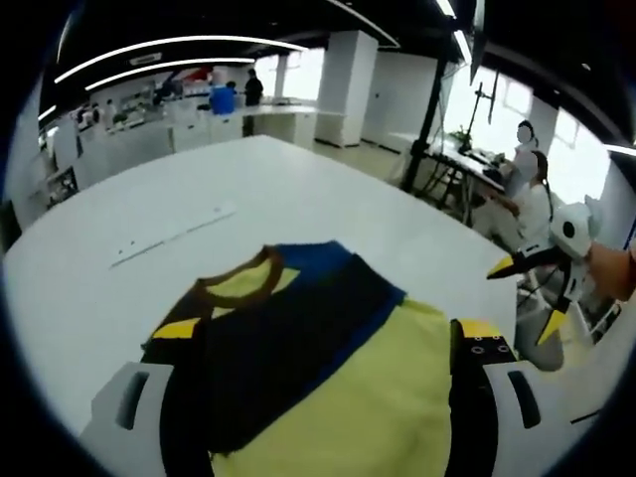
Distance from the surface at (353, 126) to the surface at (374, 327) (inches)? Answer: 165.3 inches
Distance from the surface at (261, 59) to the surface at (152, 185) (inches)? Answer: 244.1 inches
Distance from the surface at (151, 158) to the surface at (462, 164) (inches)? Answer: 47.6 inches
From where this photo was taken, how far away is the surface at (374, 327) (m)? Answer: 0.241 metres
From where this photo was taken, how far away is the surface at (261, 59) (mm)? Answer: 4186 millimetres
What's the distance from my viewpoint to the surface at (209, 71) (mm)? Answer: 3691 millimetres
